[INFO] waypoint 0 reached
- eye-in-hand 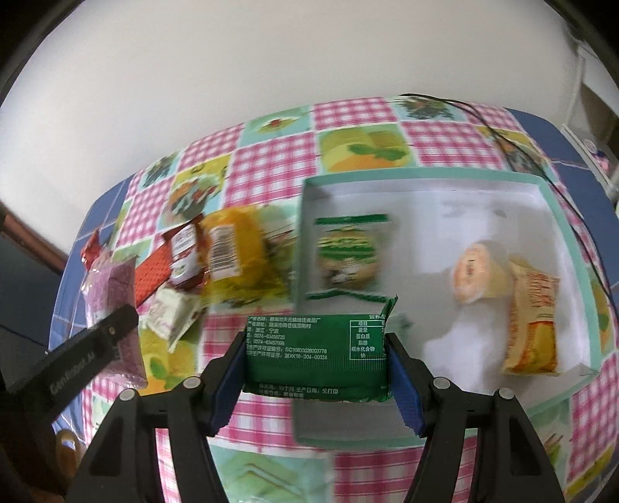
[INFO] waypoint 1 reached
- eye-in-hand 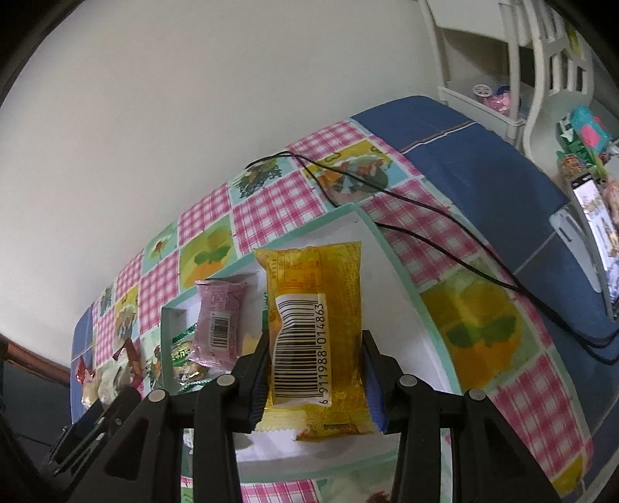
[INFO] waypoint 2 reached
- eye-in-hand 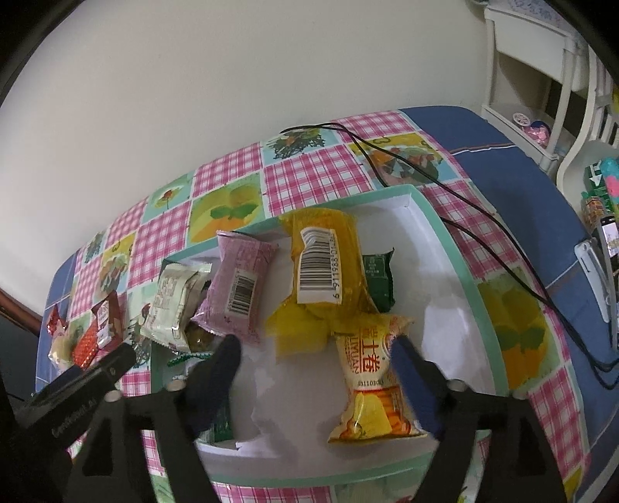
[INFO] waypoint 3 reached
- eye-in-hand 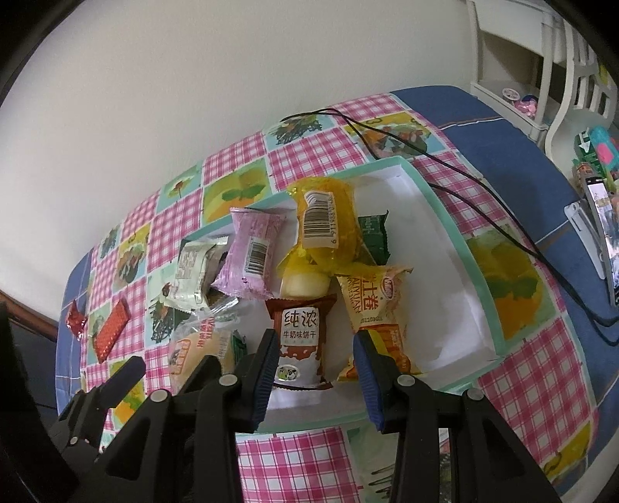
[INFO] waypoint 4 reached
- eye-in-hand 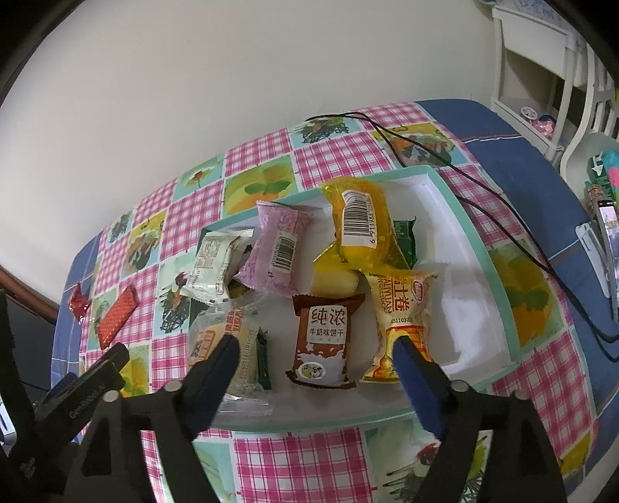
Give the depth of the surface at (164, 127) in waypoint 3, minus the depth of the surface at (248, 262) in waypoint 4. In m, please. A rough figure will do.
0.11 meters
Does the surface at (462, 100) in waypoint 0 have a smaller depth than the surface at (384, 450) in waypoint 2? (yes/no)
No
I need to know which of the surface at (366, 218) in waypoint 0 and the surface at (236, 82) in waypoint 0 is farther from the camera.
The surface at (236, 82) in waypoint 0
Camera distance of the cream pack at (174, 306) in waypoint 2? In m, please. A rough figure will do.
0.19 meters
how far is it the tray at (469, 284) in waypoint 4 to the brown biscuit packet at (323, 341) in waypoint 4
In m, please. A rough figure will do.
0.15 meters
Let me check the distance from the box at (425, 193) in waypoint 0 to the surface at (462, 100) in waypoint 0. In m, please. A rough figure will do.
0.29 meters
